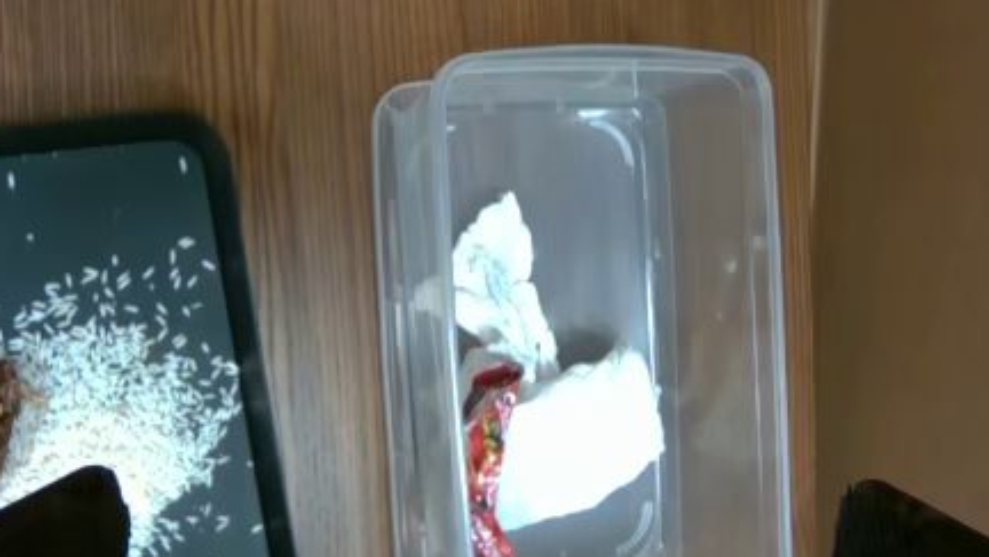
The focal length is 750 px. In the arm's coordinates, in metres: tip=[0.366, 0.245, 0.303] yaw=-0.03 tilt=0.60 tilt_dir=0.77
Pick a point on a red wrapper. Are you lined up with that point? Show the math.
Red wrapper: at (495, 383)
Spot straight below the gripper: (219, 294)
Gap right in the picture ≈ 0.127 m
Gap up in the picture ≈ -0.045 m
Picture right, in the arm's axes = (cos(yaw), sin(yaw)) = (cos(-0.03), sin(-0.03)) = (1.000, -0.030)
Picture up, in the arm's axes = (-sin(yaw), cos(yaw)) = (0.030, 1.000)
Move = gap right × picture right + gap up × picture up = 0.127 × (1.000, -0.030) + (-0.045) × (0.030, 1.000) = (0.126, -0.049) m
New position = tip + move = (0.366, 0.245) + (0.126, -0.049) = (0.492, 0.196) m
Distance to move = √(0.126² + (-0.049)²) = 0.135 m
Lined up (within 0.02 m)? 0.135 ≥ 0.02, so no
